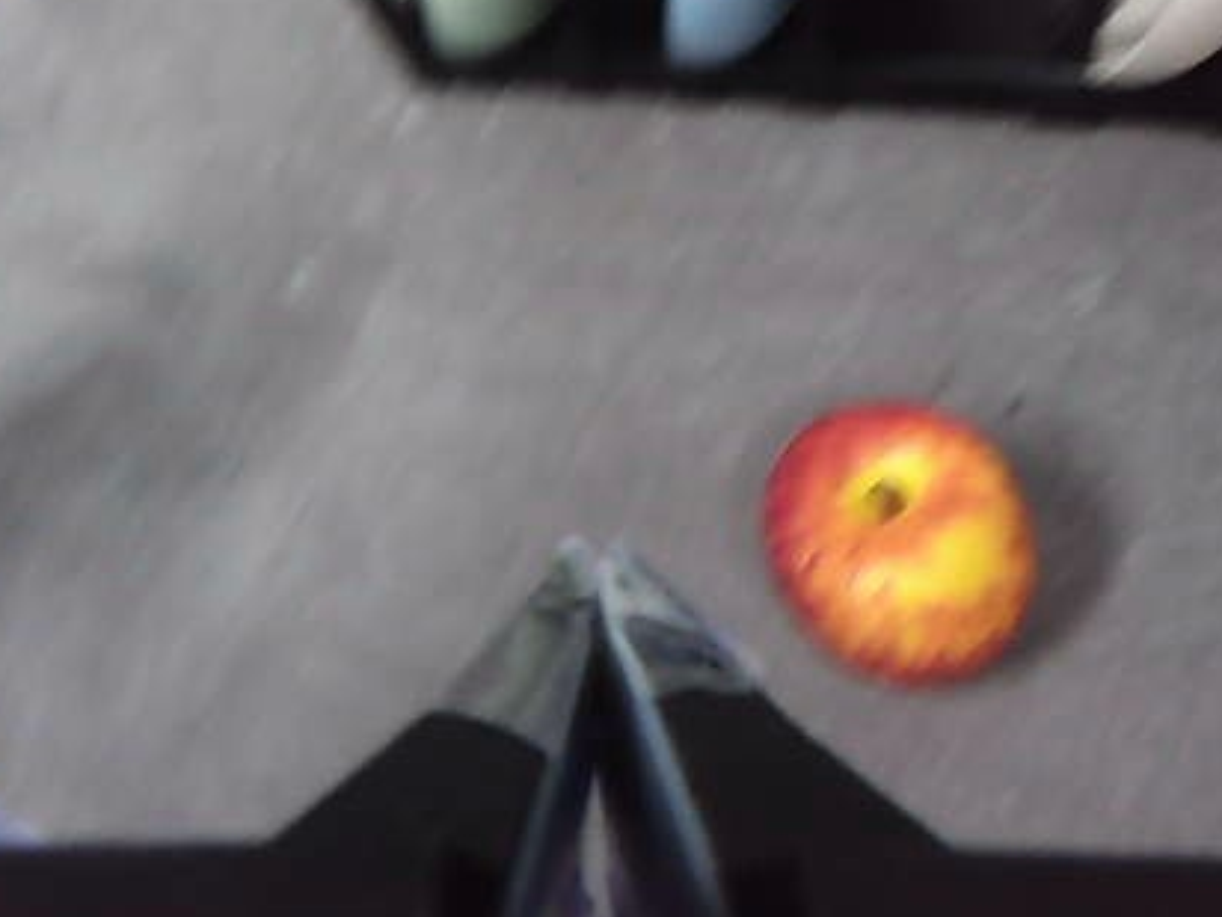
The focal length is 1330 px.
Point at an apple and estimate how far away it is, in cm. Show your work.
Position in the image: (903, 550)
Endpoints: (900, 405), (900, 681)
Span in the image = 681 − 405 = 276 px
True span ≈ 7.2 cm
Distance from the camera = focal length × true span / span in the image = 1330 × 7.2 / 276 = 34.7 cm
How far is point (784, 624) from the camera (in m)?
0.406
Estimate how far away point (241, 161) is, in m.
0.669
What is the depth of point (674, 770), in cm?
8.9
